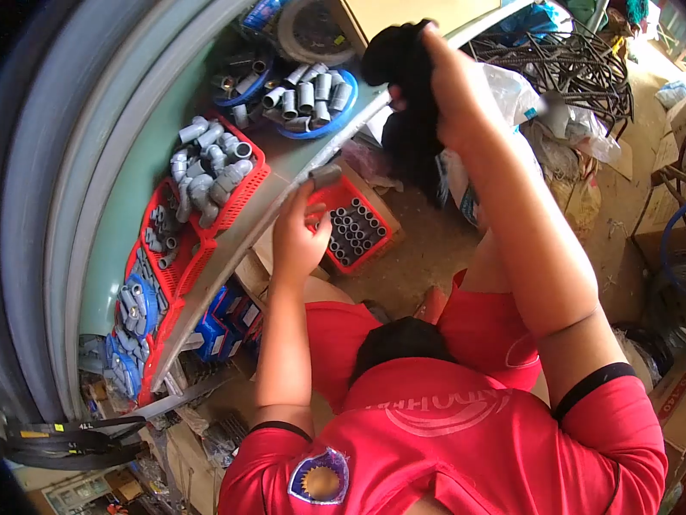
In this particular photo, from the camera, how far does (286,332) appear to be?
38.4 centimetres

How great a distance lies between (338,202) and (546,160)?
2.811ft

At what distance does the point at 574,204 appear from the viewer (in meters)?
0.738

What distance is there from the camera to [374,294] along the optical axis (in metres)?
1.108

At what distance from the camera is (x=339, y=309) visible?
0.533 meters

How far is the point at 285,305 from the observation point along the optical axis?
385 mm

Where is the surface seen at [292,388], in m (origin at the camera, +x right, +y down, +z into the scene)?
(-0.081, 0.202, 0.368)

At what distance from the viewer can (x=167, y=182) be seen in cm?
56.3

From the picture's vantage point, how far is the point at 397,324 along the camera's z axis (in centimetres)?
47.3

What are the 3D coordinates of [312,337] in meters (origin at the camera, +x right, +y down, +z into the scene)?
(-0.061, 0.155, 0.498)

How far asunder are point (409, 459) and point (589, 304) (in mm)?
250

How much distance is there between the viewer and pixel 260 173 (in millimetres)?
478

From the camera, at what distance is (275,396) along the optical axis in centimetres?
35.9

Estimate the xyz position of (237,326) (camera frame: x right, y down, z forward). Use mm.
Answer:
(-425, 271, 971)
